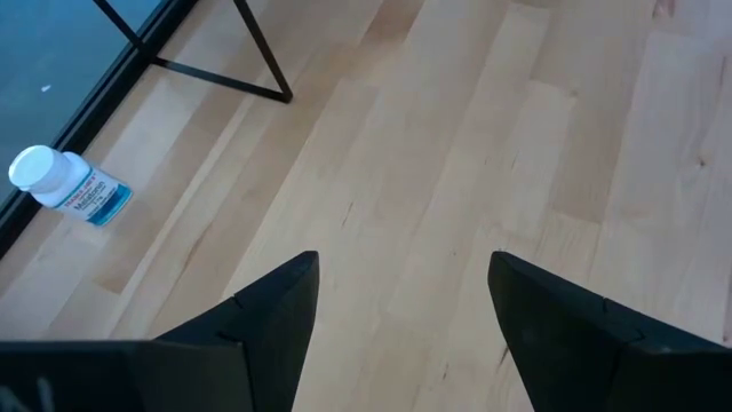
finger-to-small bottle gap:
35 cm
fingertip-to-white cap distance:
35 cm
